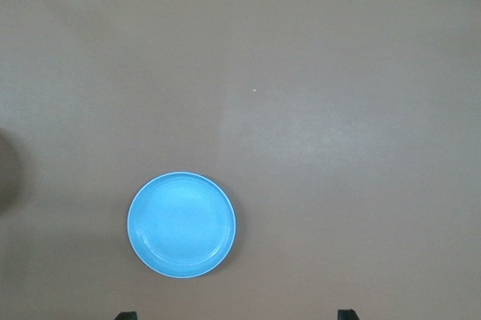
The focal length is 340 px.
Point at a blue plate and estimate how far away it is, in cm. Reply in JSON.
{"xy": [182, 214], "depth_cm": 63.2}
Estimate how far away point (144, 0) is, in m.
0.602
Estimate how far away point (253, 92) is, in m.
0.623
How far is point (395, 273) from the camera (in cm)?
66.3
